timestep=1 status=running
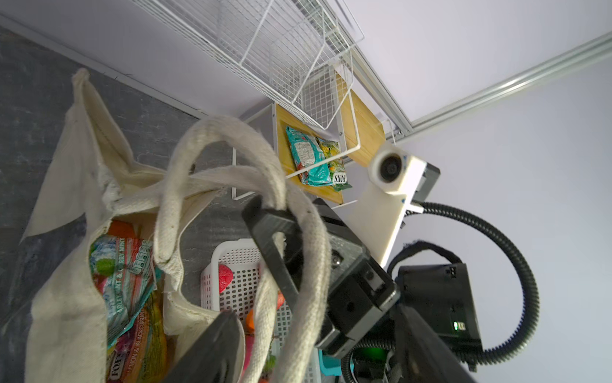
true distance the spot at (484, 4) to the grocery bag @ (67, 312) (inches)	29.2
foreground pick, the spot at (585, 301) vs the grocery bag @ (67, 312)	grocery bag @ (67, 312)
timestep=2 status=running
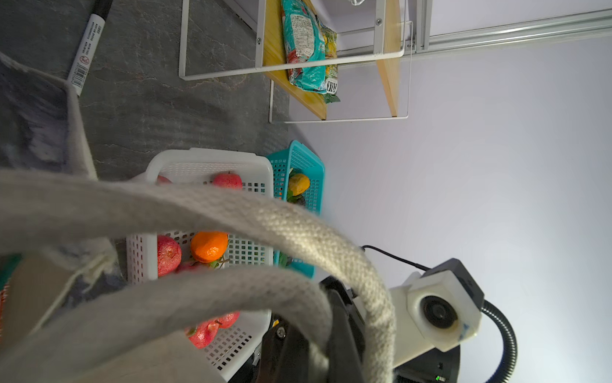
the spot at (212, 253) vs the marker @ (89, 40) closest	marker @ (89, 40)
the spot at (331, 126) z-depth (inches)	31.7
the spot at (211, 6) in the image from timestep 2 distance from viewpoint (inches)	18.6
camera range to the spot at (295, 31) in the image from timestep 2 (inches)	15.4
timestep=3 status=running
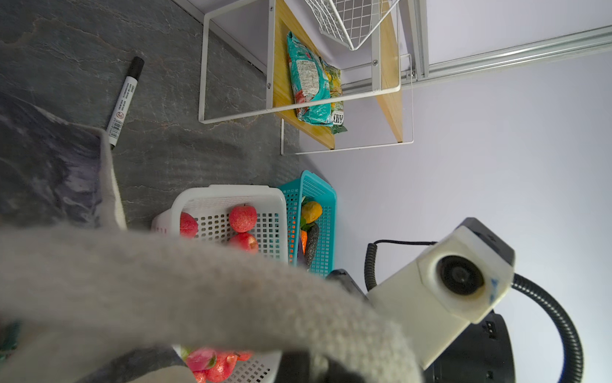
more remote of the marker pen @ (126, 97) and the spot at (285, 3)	spot at (285, 3)
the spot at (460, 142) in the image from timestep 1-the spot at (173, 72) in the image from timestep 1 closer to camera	spot at (173, 72) in the image from timestep 1
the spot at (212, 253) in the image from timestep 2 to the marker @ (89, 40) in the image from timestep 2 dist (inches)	12.3
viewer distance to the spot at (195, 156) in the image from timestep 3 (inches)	18.2
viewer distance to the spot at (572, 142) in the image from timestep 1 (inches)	23.9
